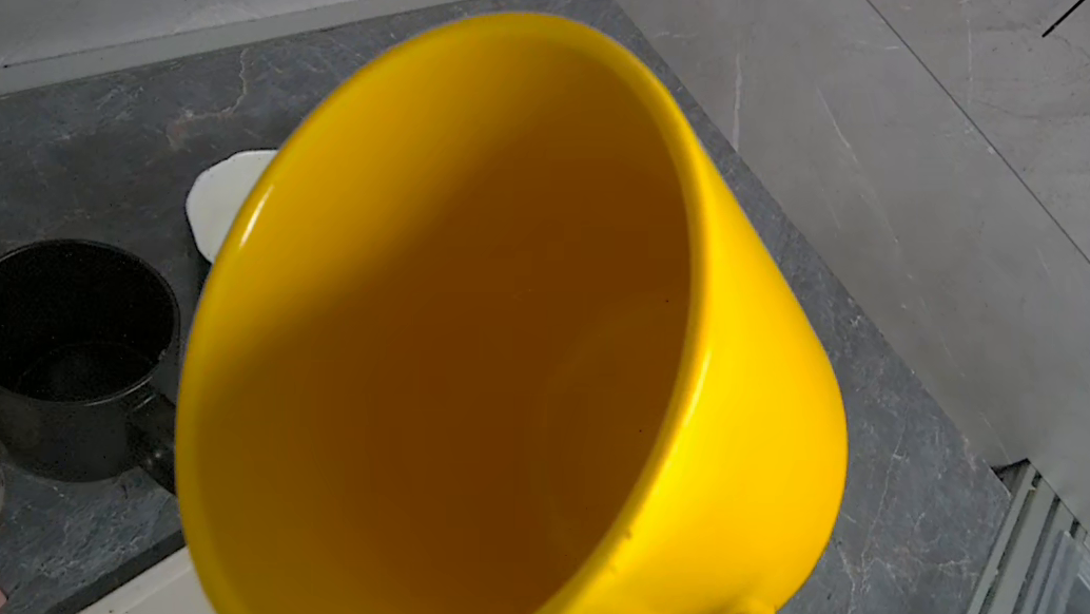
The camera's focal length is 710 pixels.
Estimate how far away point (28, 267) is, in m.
0.325
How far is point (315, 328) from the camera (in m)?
0.113
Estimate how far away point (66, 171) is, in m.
0.439
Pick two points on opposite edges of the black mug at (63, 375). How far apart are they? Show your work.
Real size ≈ 11.3 cm
Edges: (58, 481), (70, 240)
Apparent size = √((70 - 58)² + (481 - 240)²) = 241 px
